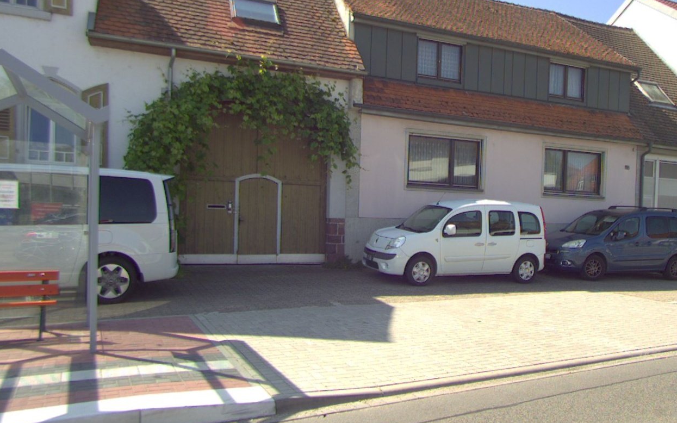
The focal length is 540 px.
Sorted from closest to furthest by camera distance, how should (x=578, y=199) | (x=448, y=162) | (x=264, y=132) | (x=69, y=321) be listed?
(x=69, y=321), (x=264, y=132), (x=448, y=162), (x=578, y=199)

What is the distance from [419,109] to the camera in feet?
43.6

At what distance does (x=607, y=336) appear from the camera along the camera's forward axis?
679 centimetres

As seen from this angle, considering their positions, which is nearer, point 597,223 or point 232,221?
point 232,221

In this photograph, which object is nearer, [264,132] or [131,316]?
[131,316]

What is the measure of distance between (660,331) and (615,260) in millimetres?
6210

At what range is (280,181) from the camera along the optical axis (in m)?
12.9

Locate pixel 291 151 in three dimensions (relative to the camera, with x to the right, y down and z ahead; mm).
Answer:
(-1091, -1366, 13011)

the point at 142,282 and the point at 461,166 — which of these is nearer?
the point at 142,282

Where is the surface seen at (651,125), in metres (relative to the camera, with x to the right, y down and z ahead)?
(9.99, -2.65, 16.28)

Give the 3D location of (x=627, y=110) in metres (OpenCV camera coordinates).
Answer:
(9.35, -3.17, 16.60)

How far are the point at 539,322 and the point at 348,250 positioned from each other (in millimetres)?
6151

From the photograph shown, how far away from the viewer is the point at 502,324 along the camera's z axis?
748 cm

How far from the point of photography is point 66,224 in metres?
8.19

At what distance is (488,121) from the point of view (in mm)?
13996

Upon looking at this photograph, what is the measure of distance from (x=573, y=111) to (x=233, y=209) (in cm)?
1029

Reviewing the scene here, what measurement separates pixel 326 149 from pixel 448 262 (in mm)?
3698

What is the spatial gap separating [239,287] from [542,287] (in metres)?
6.16

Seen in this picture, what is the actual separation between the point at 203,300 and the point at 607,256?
981cm

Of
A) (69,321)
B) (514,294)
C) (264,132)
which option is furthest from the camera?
(264,132)

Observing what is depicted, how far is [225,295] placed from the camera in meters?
8.97

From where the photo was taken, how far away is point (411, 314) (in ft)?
25.8

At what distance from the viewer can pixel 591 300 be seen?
371 inches
